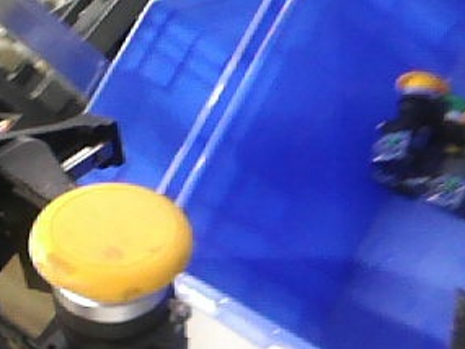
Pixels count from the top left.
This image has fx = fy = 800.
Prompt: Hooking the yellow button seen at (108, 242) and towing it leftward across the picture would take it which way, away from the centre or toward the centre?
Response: away from the centre

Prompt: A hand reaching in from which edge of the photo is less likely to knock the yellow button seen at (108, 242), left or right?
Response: right

